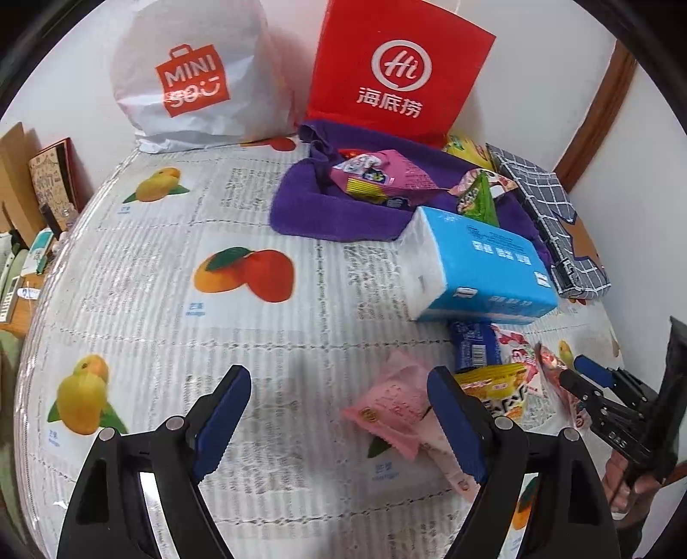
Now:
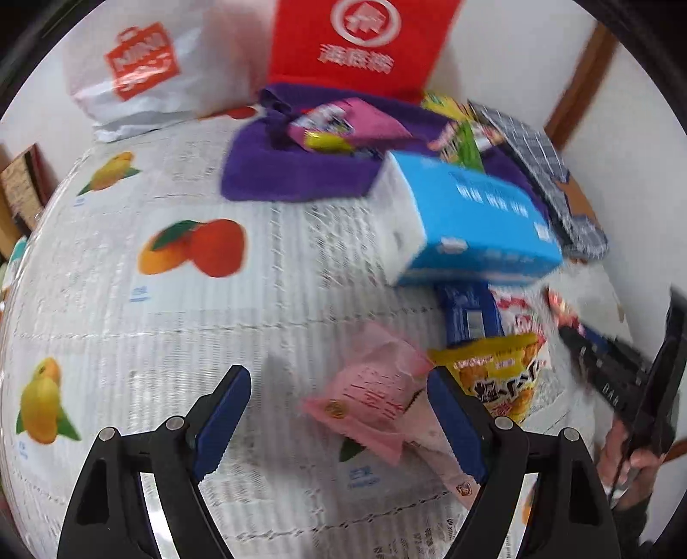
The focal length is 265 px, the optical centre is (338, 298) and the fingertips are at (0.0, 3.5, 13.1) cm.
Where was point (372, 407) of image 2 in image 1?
[398, 414]
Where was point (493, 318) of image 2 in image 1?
[494, 351]
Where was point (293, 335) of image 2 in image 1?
[334, 355]
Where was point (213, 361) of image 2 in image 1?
[266, 372]
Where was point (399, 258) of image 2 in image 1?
[421, 298]
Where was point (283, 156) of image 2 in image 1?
[327, 200]
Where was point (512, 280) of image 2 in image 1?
[513, 320]
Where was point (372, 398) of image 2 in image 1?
[398, 407]
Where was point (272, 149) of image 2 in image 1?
[318, 193]
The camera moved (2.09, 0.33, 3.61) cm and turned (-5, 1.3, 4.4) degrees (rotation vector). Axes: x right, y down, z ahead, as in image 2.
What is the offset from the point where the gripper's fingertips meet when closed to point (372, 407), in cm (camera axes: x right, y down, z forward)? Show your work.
Match in image 1: (398, 414)
Lens distortion: too large to triangulate
Estimated depth: about 11.5 cm
Right of the camera: about 1.6 cm
Down from the camera: about 5.1 cm
Offset = (right, down, depth) - fingertips = (1.6, 5.1, 11.5) - (0.0, 3.5, 13.1) = (1.6, 1.6, -1.6) cm
Would closing now pinch that exact spot? maybe
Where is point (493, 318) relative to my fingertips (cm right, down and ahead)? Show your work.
Match in image 1: (494, 351)
Lens distortion: too large to triangulate
Estimated depth: about 15.6 cm
Right of the camera: about 10.5 cm
Down from the camera: about 1.4 cm
Offset = (right, down, depth) - fingertips = (10.5, 1.4, 15.6) - (0.0, 3.5, 13.1) = (10.5, -2.1, 2.5) cm
Would closing now pinch that exact spot? no
